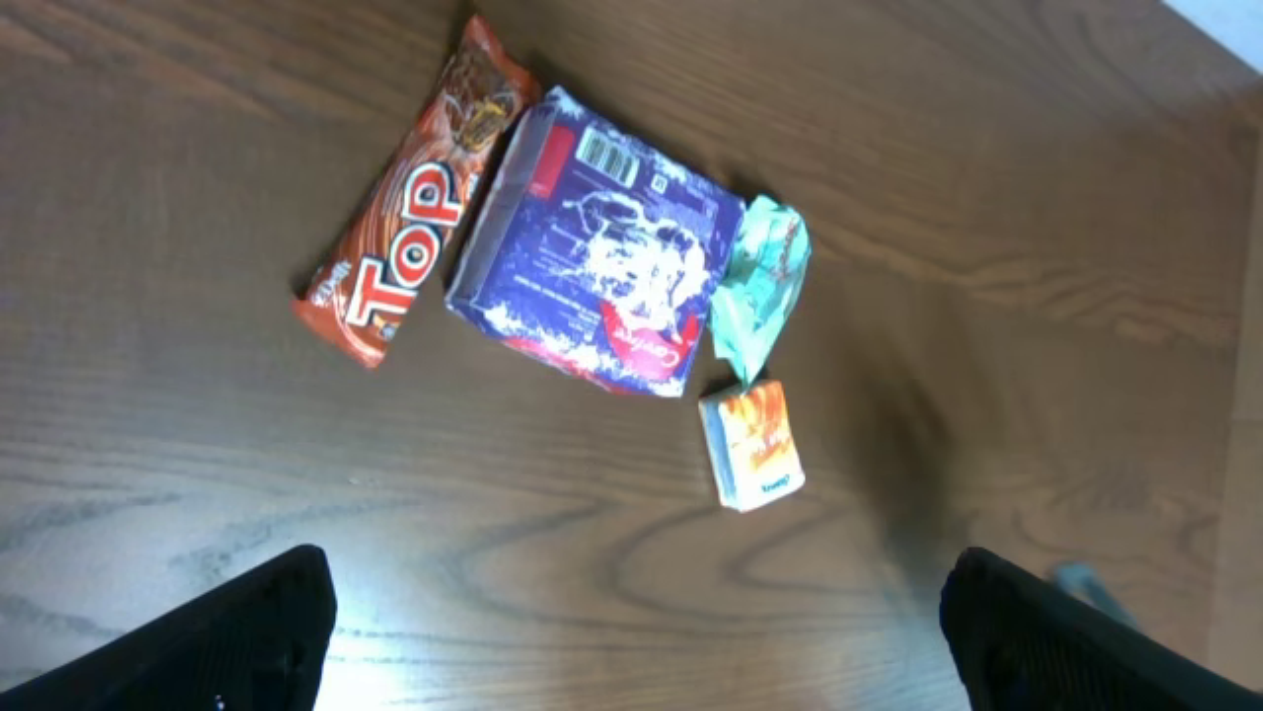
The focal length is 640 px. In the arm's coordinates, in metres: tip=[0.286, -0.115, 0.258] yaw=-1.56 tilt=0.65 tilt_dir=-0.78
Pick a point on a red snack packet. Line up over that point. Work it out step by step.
Red snack packet: pixel (362, 293)
Spot straight below the gripper: (387, 412)
Offset right in the image ≈ -0.014 m
Offset up in the image ≈ 0.060 m
Image right, in the arm's axes = (cos(yaw), sin(yaw)) = (cos(-1.56), sin(-1.56)) = (0.011, -1.000)
Image up, in the arm's axes = (-sin(yaw), cos(yaw)) = (1.000, 0.011)
Move = offset right * image right + offset up * image up = -0.014 * (0.011, -1.000) + 0.060 * (1.000, 0.011) = (0.060, 0.015) m
Target = tip + move = (0.286, -0.115) + (0.060, 0.015) = (0.346, -0.100) m
Distance to move = sqrt(0.060^2 + 0.015^2) = 0.062 m
Lined up before moving (within 0.02 m)? 0.062 >= 0.02, so no
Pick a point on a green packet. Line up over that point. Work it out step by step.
Green packet: pixel (756, 295)
Spot straight below the gripper: (387, 412)
Offset right in the image ≈ 0.201 m
Offset up in the image ≈ 0.068 m
Image right, in the arm's axes = (cos(yaw), sin(yaw)) = (cos(-1.56), sin(-1.56)) = (0.011, -1.000)
Image up, in the arm's axes = (-sin(yaw), cos(yaw)) = (1.000, 0.011)
Move = offset right * image right + offset up * image up = 0.201 * (0.011, -1.000) + 0.068 * (1.000, 0.011) = (0.070, -0.200) m
Target = tip + move = (0.286, -0.115) + (0.070, -0.200) = (0.356, -0.315) m
Distance to move = sqrt(0.070^2 + (-0.200)^2) = 0.212 m
Lined up before moving (within 0.02 m)? 0.212 >= 0.02, so no
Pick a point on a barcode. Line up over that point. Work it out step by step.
Barcode: pixel (602, 155)
Spot straight below the gripper: (387, 412)
Offset right in the image ≈ 0.091 m
Offset up in the image ≈ 0.131 m
Image right, in the arm's axes = (cos(yaw), sin(yaw)) = (cos(-1.56), sin(-1.56)) = (0.011, -1.000)
Image up, in the arm's axes = (-sin(yaw), cos(yaw)) = (1.000, 0.011)
Move = offset right * image right + offset up * image up = 0.091 * (0.011, -1.000) + 0.131 * (1.000, 0.011) = (0.132, -0.090) m
Target = tip + move = (0.286, -0.115) + (0.132, -0.090) = (0.418, -0.205) m
Distance to move = sqrt(0.132^2 + (-0.090)^2) = 0.160 m
Lined up before moving (within 0.02 m)? 0.160 >= 0.02, so no
